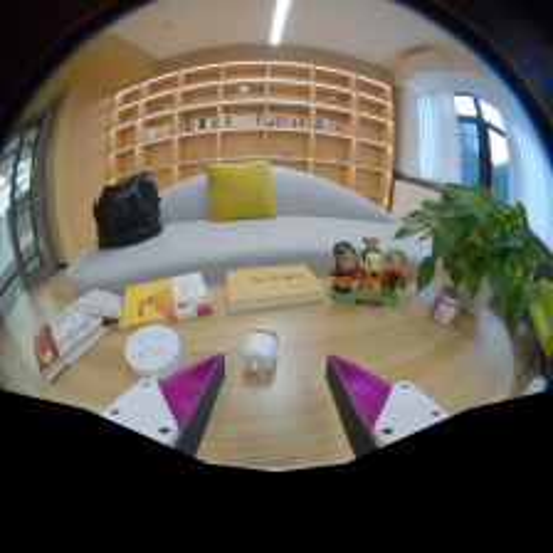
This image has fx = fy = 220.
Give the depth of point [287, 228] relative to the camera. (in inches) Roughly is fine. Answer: around 43 inches
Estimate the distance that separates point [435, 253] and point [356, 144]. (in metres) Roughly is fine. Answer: around 2.66 metres
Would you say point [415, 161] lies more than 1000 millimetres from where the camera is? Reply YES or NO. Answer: YES
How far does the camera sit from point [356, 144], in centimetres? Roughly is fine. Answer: around 228 centimetres
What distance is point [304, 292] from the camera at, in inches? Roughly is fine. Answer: around 18 inches
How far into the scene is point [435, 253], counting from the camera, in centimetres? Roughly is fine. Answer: around 33 centimetres
